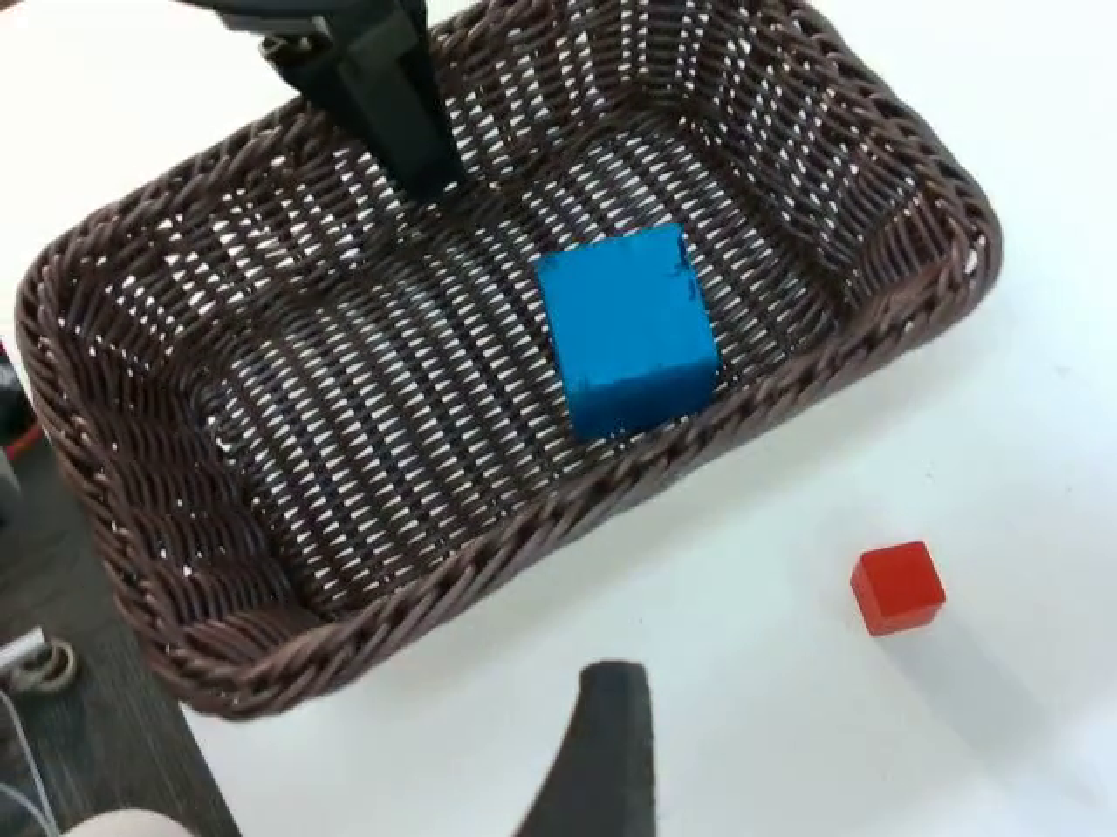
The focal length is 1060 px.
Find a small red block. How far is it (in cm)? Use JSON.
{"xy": [899, 588], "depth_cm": 44.7}
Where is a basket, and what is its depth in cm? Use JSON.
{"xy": [159, 578], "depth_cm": 36.1}
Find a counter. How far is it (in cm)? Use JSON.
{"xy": [978, 438], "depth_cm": 51.1}
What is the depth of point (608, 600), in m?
0.483
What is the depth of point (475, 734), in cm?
45.8
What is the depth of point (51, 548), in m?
1.356
